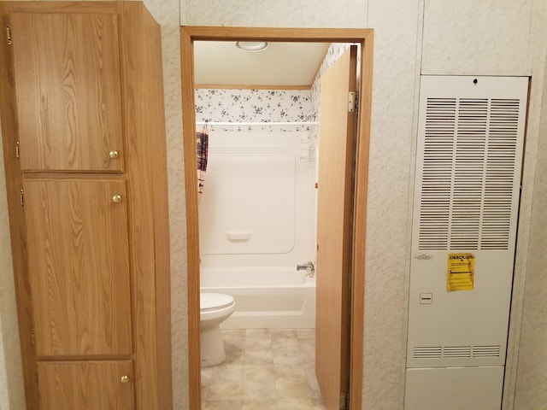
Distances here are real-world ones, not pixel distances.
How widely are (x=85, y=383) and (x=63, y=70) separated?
4.05 ft

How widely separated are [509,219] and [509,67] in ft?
2.37

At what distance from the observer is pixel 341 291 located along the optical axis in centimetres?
176

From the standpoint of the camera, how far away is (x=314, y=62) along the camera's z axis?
3043 mm

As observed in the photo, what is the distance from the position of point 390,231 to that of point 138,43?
4.45ft

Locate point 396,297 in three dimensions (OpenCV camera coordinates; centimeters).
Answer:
(61, 46, 166)

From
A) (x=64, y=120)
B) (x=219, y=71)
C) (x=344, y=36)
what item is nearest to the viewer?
(x=64, y=120)

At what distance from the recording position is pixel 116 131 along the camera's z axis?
1.25 meters

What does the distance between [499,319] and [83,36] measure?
2.24 meters

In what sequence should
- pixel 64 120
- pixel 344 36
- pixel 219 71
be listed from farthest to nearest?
pixel 219 71, pixel 344 36, pixel 64 120

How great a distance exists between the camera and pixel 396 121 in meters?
1.57

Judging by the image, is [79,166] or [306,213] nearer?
[79,166]

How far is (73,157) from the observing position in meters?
1.25

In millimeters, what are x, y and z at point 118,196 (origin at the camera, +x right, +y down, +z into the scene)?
(-597, -31, 1276)

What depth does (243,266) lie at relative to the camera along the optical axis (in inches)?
151

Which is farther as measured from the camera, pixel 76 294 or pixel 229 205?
pixel 229 205

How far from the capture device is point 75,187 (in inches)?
49.9

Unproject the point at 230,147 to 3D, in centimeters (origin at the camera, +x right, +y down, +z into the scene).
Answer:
(-49, -65, 375)

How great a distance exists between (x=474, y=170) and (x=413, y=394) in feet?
3.85

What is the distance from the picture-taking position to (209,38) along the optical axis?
1.51m

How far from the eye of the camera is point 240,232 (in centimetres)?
381

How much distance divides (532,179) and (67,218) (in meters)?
2.09

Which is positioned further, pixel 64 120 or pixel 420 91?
pixel 420 91
